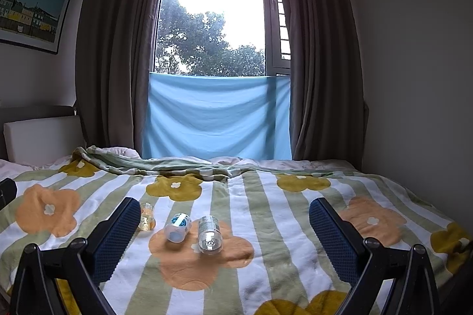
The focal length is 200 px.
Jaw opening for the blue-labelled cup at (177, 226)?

5.6 centimeters.

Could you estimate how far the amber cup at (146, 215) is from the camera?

53.4 centimeters.

